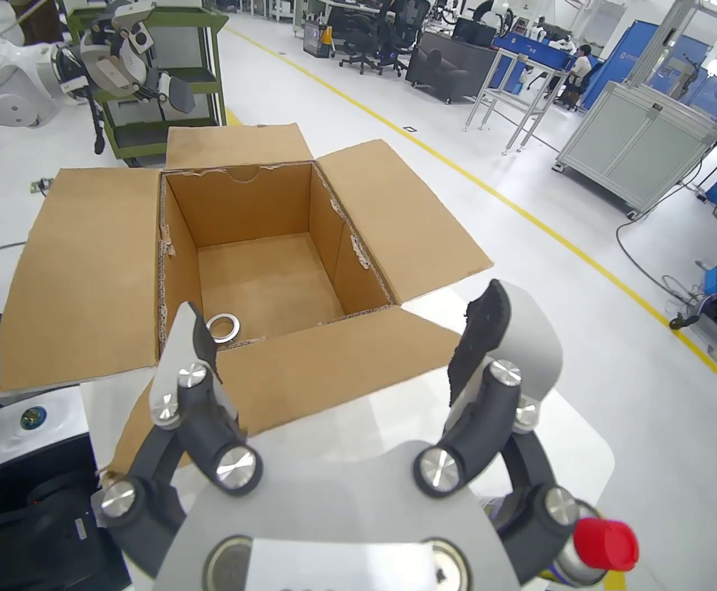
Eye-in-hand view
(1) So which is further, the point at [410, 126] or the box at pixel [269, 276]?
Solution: My answer is the point at [410, 126].
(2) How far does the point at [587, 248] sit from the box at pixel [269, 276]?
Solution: Approximately 7.7ft.
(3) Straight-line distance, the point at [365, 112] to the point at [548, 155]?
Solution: Estimated: 7.0ft.
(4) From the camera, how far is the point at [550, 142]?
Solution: 10.3ft, roughly.
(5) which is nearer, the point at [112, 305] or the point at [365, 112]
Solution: I'd say the point at [112, 305].
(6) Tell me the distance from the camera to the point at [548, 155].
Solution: It's roughly 9.5ft from the lens.
